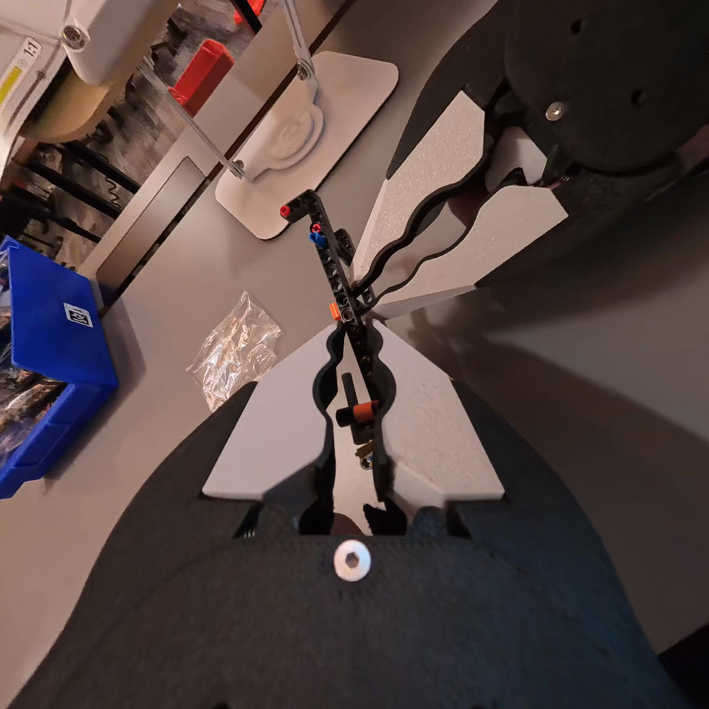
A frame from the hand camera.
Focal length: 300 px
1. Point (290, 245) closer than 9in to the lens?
No.
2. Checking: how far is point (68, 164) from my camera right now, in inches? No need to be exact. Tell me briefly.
Approximately 121in.
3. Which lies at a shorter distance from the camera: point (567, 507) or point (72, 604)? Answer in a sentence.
Point (567, 507) is closer.
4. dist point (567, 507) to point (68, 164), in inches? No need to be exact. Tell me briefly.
Roughly 185in.
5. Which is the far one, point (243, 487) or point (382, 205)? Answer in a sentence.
The farther one is point (382, 205).
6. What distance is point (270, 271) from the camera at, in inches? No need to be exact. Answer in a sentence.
It's roughly 12in from the lens.
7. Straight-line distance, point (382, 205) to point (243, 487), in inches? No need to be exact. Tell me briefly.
5in
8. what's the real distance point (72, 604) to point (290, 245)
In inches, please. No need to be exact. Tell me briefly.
Roughly 18in in a straight line.
